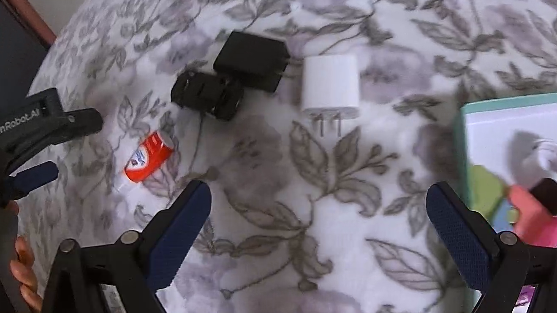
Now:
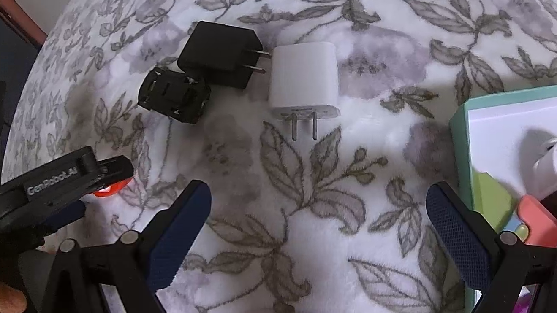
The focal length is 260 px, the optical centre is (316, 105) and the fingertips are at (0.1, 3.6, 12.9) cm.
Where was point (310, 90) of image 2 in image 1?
[336, 95]
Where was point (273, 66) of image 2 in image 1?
[304, 73]
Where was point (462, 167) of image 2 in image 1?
[461, 163]
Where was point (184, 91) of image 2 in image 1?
[220, 92]
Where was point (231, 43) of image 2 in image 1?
[264, 52]
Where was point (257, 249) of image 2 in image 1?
[285, 232]
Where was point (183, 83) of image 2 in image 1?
[219, 85]
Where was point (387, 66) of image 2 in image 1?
[398, 76]
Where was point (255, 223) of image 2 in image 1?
[284, 208]
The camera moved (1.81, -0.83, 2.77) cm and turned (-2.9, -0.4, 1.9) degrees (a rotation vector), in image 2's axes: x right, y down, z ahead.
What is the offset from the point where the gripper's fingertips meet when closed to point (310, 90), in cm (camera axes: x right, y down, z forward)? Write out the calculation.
Same point in image 1: (336, 95)
Lens distortion: small
Corrected for the turn = (336, 95) rotated by (2.9, 0.4, -1.9) degrees = (337, 81)
Shift in x = 337 − 310 = 27 px
Pixels from centre = 337 − 316 = 21 px
Depth = (focal length × move right − pixels from centre × move ahead) ÷ shift = (260 × 1.81 − 21 × 2.77) ÷ 27 = (470.6 − 58.17) ÷ 27 = 412.43 ÷ 27 = 15.3 cm
Right of the camera = (x − centre x) × depth ÷ focal length = (310 − 316) × 15.3 ÷ 260 = -0.4 cm
Down from the camera = (y − centre y) × depth ÷ focal length = (90 − 105) × 15.3 ÷ 260 = -0.9 cm
Offset = (right, down, depth) − fingertips = (-0.4, -0.9, 15.3) − (0.1, 3.6, 12.9) = (-0.5, -4.5, 2.4) cm
Between the fingers? no
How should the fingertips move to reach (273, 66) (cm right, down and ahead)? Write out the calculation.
Same point in image 1: (304, 73)
Lens distortion: small
Corrected for the turn = (304, 73) rotated by (2.9, 0.4, -1.9) degrees = (304, 60)
Shift in x = 304 − 273 = 31 px
Pixels from centre = 304 − 316 = -12 px
Depth = (focal length × move right − pixels from centre × move ahead) ÷ shift = (260 × 1.81 − (-12) × 2.77) ÷ 31 = (470.6 − (-33.24)) ÷ 31 = 503.84 ÷ 31 = 16.3 cm
Right of the camera = (x − centre x) × depth ÷ focal length = (273 − 316) × 16.3 ÷ 260 = -2.7 cm
Down from the camera = (y − centre y) × depth ÷ focal length = (66 − 105) × 16.3 ÷ 260 = -2.4 cm
Offset = (right, down, depth) − fingertips = (-2.7, -2.4, 16.3) − (0.1, 3.6, 12.9) = (-2.8, -6.0, 3.4) cm
Between the fingers? no
